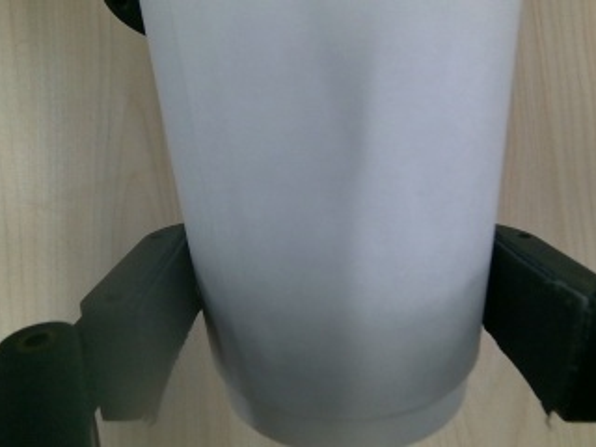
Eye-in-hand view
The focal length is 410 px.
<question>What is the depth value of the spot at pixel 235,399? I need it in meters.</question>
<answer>0.084 m</answer>
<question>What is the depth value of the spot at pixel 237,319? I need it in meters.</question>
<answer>0.073 m</answer>
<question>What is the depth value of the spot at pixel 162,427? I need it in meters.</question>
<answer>0.193 m</answer>
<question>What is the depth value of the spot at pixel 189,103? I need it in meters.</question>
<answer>0.060 m</answer>
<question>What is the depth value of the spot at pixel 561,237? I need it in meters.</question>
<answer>0.213 m</answer>
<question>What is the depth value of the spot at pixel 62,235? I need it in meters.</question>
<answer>0.196 m</answer>
